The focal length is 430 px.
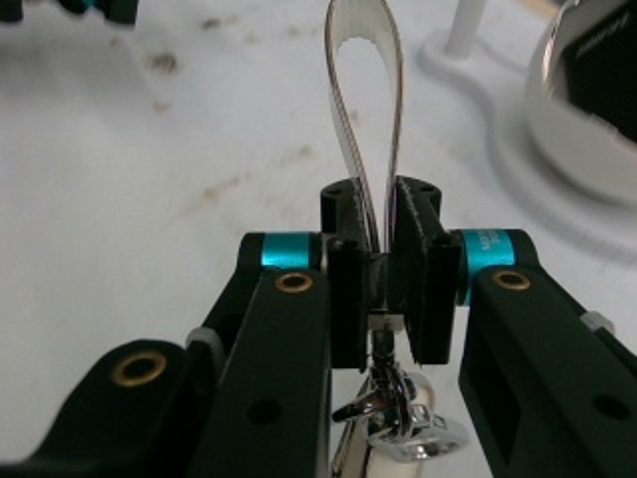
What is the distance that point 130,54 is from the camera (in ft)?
1.141

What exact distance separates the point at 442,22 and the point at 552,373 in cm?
40.9

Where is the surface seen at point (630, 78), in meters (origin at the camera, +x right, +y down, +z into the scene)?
(0.168, -0.086, 0.222)

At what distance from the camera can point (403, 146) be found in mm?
290

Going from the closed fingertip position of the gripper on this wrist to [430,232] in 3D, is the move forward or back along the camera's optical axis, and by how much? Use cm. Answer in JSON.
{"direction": "back", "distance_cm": 2.0}

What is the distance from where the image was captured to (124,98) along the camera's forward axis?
0.314 metres

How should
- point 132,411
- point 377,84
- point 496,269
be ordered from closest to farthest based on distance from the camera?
point 132,411 < point 496,269 < point 377,84

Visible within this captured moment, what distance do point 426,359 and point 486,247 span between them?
0.028 metres

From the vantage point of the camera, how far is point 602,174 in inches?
8.63

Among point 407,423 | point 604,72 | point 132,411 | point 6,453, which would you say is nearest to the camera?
point 132,411

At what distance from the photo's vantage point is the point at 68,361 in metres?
0.201

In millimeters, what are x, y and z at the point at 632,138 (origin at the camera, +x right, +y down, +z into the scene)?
(160, -51, 211)

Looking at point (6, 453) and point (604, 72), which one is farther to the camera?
point (604, 72)

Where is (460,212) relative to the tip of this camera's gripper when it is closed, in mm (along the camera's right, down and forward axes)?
(71, -23, 144)

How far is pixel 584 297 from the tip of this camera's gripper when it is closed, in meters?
0.173

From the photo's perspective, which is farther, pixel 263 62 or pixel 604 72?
pixel 263 62

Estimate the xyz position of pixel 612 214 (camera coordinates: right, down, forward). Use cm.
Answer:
(17.0, -1.4, 23.9)

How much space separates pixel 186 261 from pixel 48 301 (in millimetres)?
67

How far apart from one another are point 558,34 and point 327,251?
24.7 centimetres

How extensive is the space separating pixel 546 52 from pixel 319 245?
20.7cm

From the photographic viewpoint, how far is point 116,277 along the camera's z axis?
0.227 m

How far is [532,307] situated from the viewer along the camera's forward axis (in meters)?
0.067

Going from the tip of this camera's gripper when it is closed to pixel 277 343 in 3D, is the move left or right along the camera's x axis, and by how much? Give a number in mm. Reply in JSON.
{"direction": "left", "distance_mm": 21}

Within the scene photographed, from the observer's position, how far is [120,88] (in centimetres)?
32.1

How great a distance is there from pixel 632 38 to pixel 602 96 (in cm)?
3.3

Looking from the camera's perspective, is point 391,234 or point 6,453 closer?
point 391,234

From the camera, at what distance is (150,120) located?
0.302 meters
